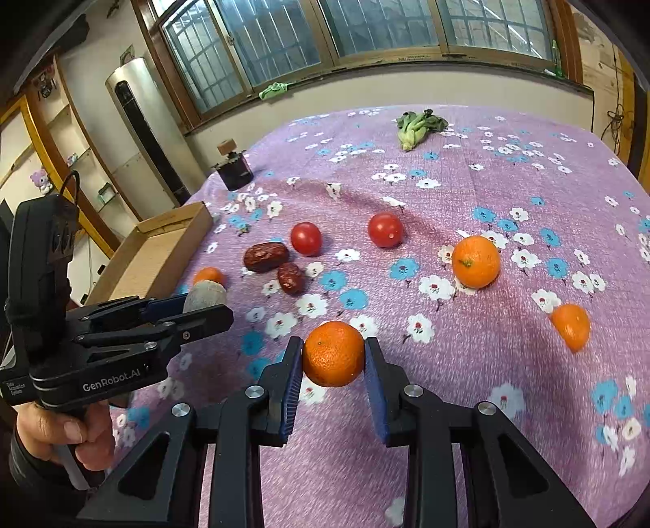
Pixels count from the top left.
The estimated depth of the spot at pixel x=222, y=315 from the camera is 15.4 centimetres.
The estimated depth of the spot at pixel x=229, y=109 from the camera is 133.7 centimetres.
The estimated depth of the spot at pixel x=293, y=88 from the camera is 110.5 centimetres.
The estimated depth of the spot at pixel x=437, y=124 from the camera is 34.9 centimetres.
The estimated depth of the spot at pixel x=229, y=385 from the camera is 16.7 centimetres.
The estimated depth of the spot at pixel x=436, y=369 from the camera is 13.6 centimetres.
